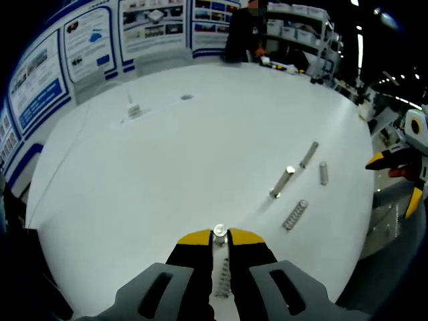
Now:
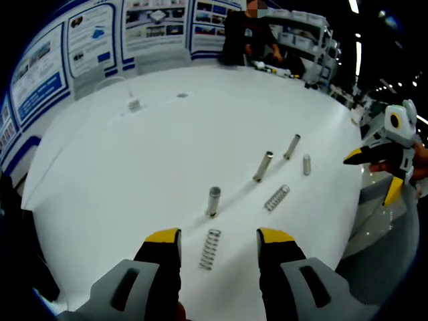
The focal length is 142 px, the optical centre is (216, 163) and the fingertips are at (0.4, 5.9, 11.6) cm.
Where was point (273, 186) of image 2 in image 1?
[291, 202]
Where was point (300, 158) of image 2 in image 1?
[317, 166]
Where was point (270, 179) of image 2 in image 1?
[287, 193]
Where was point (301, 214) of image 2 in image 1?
[319, 229]
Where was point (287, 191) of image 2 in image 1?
[306, 206]
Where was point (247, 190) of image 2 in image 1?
[264, 207]
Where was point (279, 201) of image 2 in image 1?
[297, 218]
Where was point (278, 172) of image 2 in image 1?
[295, 185]
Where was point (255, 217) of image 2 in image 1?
[273, 238]
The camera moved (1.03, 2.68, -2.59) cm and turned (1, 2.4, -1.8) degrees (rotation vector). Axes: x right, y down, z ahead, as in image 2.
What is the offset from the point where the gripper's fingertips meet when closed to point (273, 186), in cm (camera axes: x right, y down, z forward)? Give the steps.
Match in image 1: (291, 202)
Lens distortion: too large to triangulate
Depth by eye ≈ 22.2 cm
Right of the camera ≈ 9.6 cm
Down from the camera ≈ 3.9 cm
Offset = (right, down, depth) - fingertips = (9.6, 3.9, 22.2) - (0.4, 5.9, 11.6) = (9.2, -2.0, 10.6) cm
Between the fingers? no
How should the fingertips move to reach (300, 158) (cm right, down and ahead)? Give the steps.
Match in image 1: (317, 166)
Lens distortion: too large to triangulate
Depth by eye ≈ 27.8 cm
Right of the camera ≈ 18.8 cm
Down from the camera ≈ -1.1 cm
Offset = (right, down, depth) - fingertips = (18.8, -1.1, 27.8) - (0.4, 5.9, 11.6) = (18.4, -7.0, 16.2) cm
Between the fingers? no
